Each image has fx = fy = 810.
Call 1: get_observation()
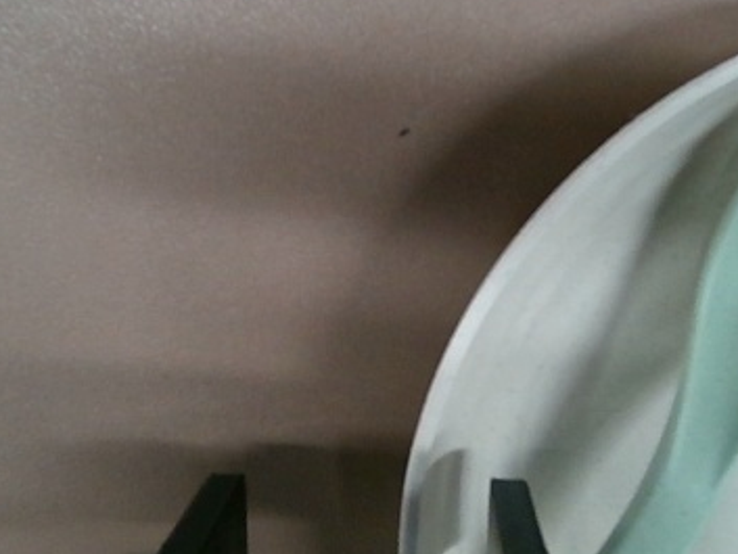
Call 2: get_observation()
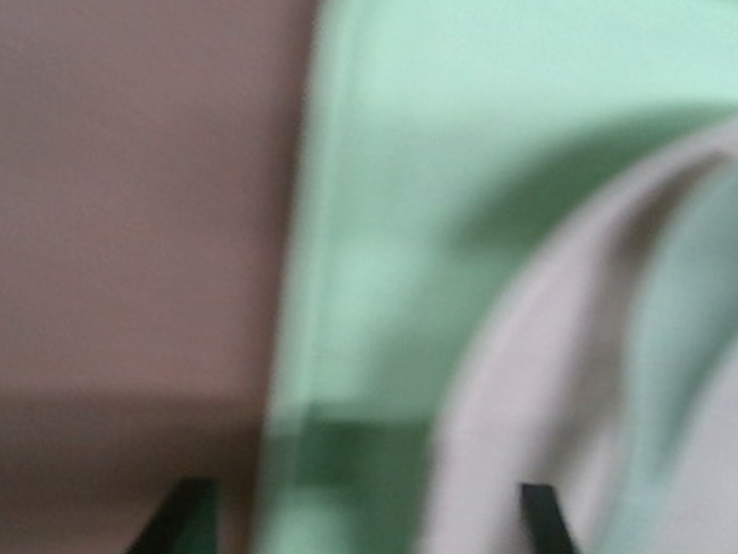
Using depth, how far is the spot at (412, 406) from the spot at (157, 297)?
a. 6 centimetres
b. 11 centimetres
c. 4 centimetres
a
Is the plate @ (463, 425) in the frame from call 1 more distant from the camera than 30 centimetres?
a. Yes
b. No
b
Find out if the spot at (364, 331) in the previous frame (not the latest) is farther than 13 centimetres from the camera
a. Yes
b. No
a
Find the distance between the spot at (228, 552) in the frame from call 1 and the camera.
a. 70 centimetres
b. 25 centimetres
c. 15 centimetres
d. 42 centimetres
c
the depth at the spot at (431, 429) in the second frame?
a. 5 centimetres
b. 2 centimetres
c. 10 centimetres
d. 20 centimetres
d
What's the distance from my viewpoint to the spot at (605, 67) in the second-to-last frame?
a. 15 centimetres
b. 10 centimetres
a
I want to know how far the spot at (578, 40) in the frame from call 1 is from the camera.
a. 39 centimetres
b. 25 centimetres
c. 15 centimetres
c
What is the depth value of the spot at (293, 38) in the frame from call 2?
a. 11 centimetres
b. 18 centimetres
b
